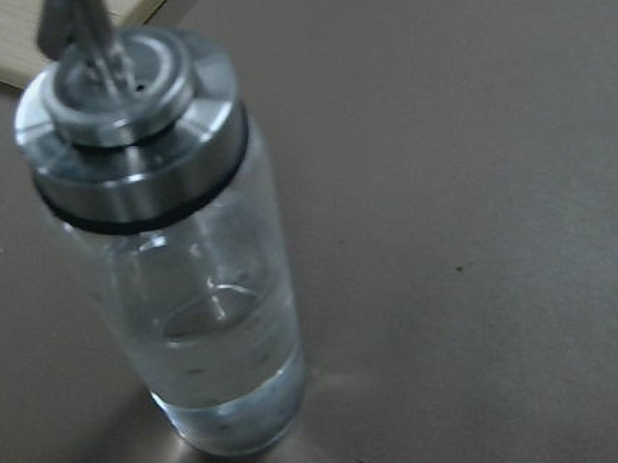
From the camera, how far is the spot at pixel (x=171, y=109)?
139 mm
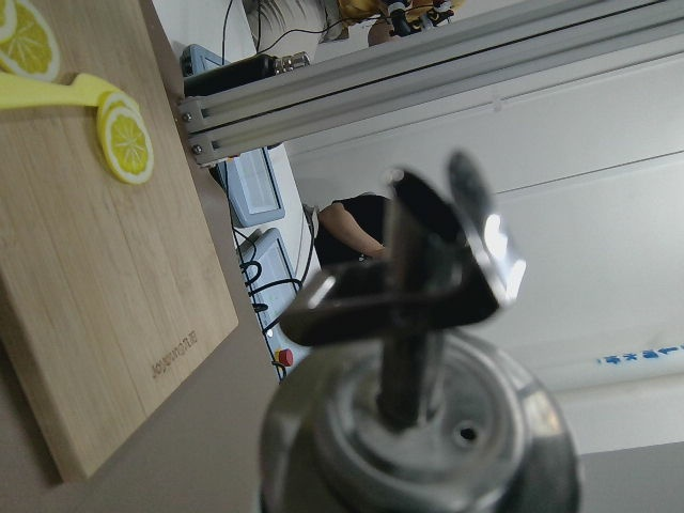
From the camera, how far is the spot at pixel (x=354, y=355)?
203 mm
